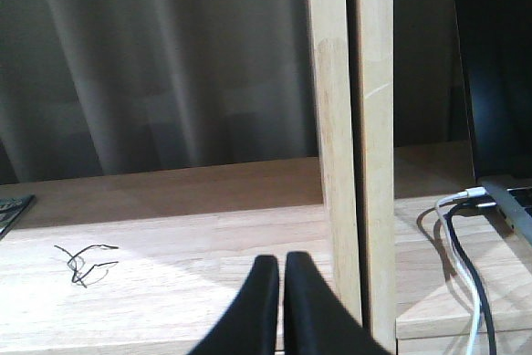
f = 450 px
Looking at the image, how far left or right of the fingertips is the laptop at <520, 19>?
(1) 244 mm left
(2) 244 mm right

2

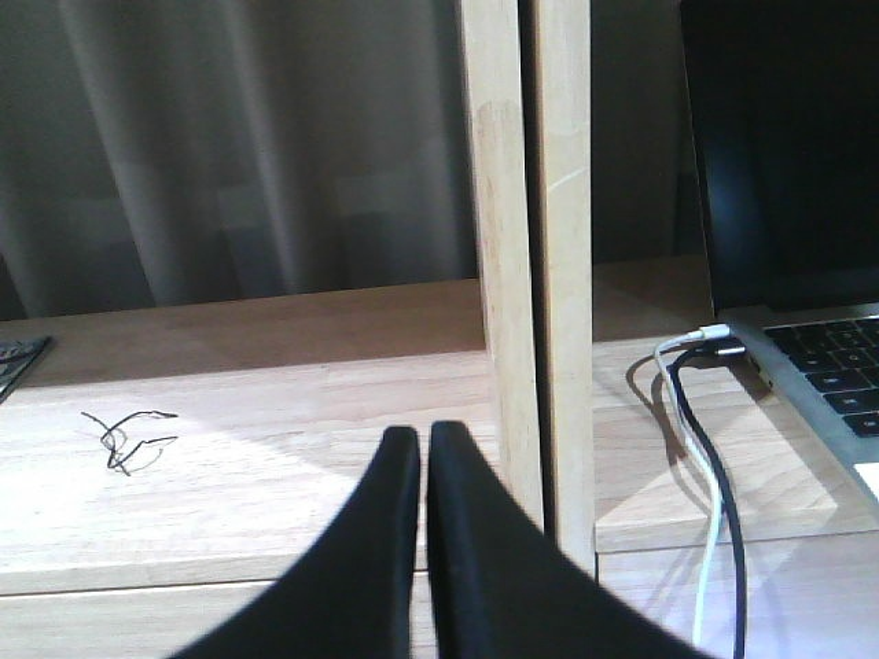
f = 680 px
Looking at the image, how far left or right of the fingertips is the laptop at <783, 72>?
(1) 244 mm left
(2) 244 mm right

2

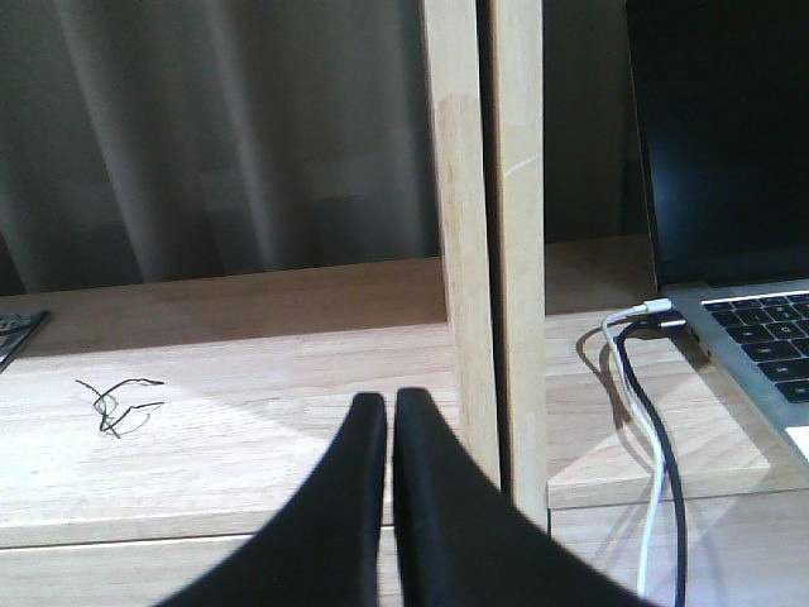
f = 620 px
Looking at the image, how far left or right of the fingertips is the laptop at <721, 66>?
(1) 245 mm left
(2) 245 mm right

2

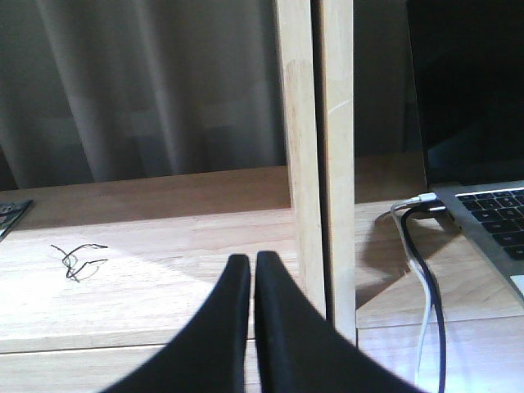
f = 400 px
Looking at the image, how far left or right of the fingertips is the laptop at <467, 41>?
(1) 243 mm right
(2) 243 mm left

1

